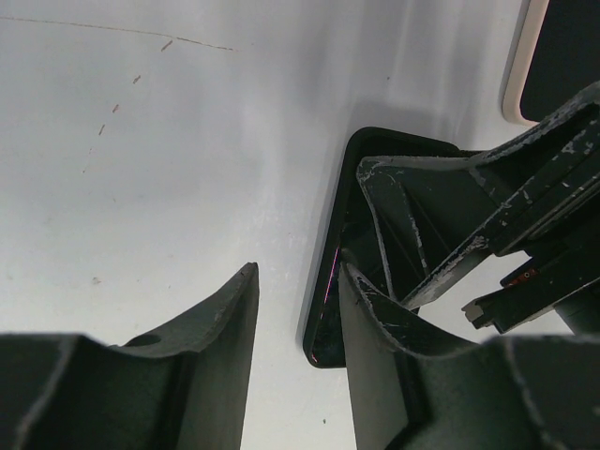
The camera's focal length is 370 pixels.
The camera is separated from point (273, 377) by two hundred thirty-three millimetres.
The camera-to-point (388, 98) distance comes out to one hundred ninety-nine millimetres.
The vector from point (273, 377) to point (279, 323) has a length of forty millimetres.
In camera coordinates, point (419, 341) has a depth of seventy-one millimetres.
